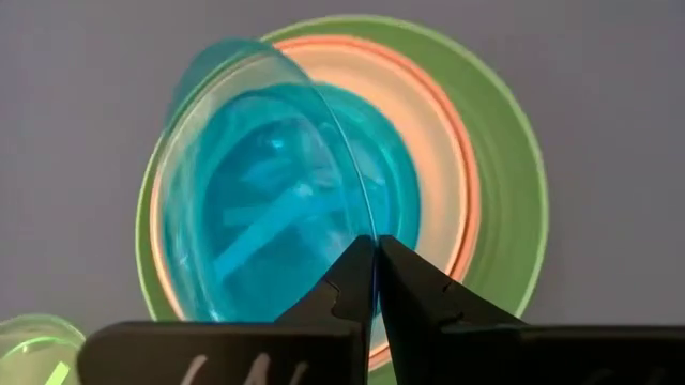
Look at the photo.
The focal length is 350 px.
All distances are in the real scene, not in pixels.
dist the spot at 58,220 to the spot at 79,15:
22.1 cm.
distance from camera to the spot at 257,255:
19.8 cm.
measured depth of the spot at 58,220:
30.2 cm.
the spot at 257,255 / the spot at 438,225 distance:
10.2 cm.
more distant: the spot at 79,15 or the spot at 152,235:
The spot at 79,15.
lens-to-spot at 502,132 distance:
20.0 cm.
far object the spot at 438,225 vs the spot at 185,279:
The spot at 185,279.
